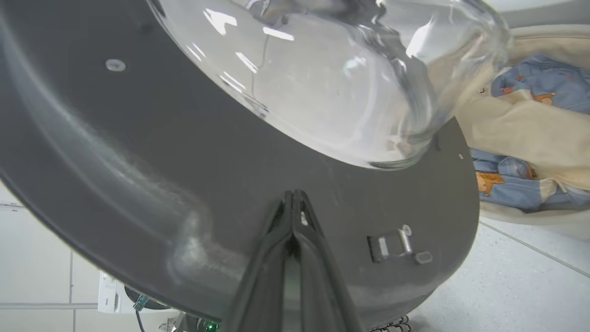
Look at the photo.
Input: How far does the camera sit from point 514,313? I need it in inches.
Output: 14.7 in.
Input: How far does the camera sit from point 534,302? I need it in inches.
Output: 14.0 in.
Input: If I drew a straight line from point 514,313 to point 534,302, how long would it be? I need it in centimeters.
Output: ~3.9 cm
